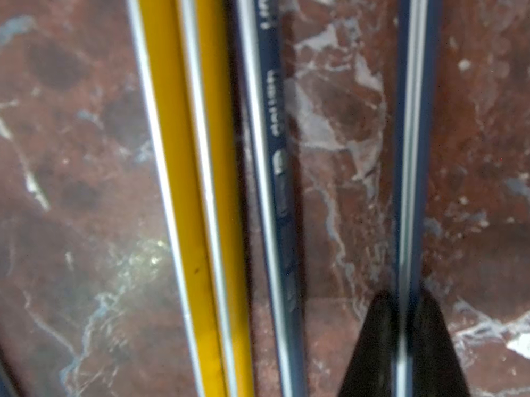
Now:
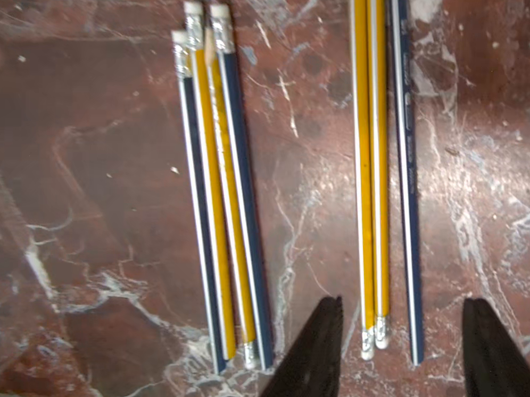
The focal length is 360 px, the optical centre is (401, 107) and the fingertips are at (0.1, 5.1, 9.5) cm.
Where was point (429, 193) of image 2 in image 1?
[324, 299]
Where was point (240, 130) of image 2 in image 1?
out of view
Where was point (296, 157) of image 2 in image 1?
[51, 242]
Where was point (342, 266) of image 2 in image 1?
[175, 392]
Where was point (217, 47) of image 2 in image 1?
out of view
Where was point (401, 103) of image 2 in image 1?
[264, 167]
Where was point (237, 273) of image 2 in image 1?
out of view
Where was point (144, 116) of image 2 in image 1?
out of view
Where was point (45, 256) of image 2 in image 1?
out of view
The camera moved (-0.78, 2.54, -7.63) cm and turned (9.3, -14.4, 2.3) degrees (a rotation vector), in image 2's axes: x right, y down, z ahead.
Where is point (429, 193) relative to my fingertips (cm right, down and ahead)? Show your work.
In image 1: (324, 299)
Lens distortion: small
Corrected for the turn = (324, 299) rotated by (-9.3, 14.4, -2.3) degrees = (422, 378)
Parallax in y = 378 - 193 = 185 px
Pixels from centre = 378 - 107 = 271 px
Depth = (focal length · move down - pixels from centre · move ahead) / parallax = (360 · 2.54 - 271 · (-7.63)) / 185 = (914.4 - (-2067.73)) / 185 = 2982.13 / 185 = 16.1 cm
Right of the camera ≈ 1.2 cm
Down from the camera ≈ 3.6 cm
From the fingertips = (right, down, depth) - fingertips = (1.2, 3.6, 16.1) - (0.1, 5.1, 9.5) = (1.1, -1.5, 6.6) cm
Between the fingers? no
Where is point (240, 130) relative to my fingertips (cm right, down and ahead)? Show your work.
In image 1: out of view, so can't triangulate
Estimated depth ≈ 17.1 cm
Right of the camera = (x - centre x) · depth / focal length = (240 - 401) · 17.1 / 360 = -7.6 cm
Down from the camera = (y - centre y) · depth / focal length = (130 - 107) · 17.1 / 360 = 1.1 cm
From the fingertips = (right, down, depth) - fingertips = (-7.6, 1.1, 17.1) - (0.1, 5.1, 9.5) = (-7.7, -4.0, 7.6) cm
Between the fingers? no
